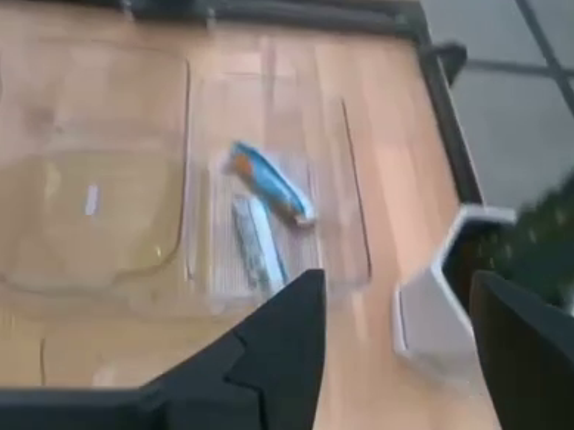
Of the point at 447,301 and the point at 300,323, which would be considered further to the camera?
the point at 447,301

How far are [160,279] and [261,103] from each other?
266mm

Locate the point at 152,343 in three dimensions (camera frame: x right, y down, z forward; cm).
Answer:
(-12.2, 11.9, 45.8)

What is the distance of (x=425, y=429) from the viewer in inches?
17.41

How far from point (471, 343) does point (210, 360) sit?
335 mm

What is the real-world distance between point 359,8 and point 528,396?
756 millimetres

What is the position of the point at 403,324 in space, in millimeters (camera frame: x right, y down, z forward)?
(118, 110, 465)

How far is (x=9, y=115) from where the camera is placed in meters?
0.571

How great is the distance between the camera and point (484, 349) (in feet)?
0.294

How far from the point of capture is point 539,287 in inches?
12.18

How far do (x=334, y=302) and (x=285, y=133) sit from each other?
0.230 metres

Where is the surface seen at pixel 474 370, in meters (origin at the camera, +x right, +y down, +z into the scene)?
(0.163, 0.136, 0.395)

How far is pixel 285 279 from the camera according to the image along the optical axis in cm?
49.6

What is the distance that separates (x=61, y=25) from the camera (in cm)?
65.2

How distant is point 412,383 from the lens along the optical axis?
0.463 metres

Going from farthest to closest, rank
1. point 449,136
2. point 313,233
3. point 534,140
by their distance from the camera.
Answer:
point 534,140 → point 449,136 → point 313,233

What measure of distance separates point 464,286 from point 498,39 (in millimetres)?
2223

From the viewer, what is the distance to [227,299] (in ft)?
1.590

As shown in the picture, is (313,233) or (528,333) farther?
(313,233)

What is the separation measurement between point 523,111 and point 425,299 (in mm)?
1885

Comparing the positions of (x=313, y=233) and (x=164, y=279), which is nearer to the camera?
(x=164, y=279)

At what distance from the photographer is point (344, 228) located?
545 millimetres

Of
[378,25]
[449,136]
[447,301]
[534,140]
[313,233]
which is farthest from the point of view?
[534,140]
